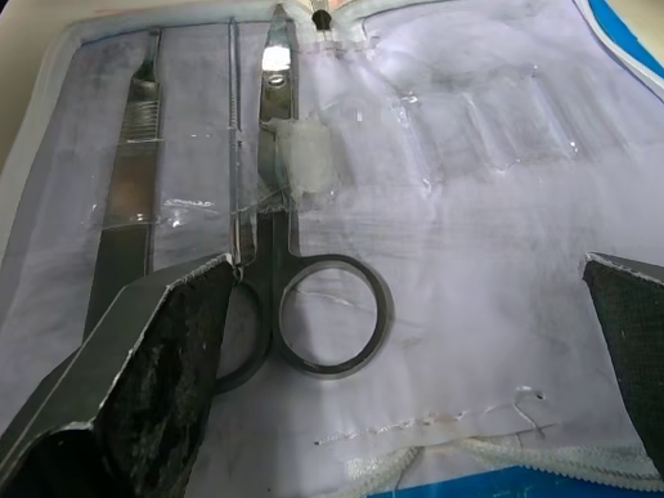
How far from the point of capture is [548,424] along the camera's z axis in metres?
0.09

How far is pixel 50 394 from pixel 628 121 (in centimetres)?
13.3

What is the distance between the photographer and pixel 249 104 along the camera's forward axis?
0.449 feet

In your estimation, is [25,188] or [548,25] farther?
[548,25]

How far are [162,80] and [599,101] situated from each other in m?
0.12

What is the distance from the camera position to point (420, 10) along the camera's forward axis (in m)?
0.16

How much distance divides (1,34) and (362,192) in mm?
165

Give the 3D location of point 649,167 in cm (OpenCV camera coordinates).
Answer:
(7.4, -1.9, 11.3)

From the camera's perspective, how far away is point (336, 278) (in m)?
0.11

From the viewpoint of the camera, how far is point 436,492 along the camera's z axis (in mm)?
81

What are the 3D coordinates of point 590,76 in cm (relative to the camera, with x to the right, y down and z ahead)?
(7.1, -4.7, 13.3)

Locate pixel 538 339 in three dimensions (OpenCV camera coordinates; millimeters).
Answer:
(40, 17, 95)

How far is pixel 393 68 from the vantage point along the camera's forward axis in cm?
14.4

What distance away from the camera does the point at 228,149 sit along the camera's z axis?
12.7cm

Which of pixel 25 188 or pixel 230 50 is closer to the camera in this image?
pixel 25 188

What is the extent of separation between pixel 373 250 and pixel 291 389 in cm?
3.4

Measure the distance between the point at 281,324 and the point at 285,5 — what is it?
11.8 centimetres

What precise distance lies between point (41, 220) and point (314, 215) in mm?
63

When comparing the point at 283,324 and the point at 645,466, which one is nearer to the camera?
the point at 645,466

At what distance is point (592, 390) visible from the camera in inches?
3.50

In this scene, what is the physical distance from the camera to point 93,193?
124 millimetres

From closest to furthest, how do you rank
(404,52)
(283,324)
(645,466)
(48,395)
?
(48,395), (645,466), (283,324), (404,52)

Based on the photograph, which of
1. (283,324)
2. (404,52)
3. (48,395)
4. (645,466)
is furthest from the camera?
(404,52)
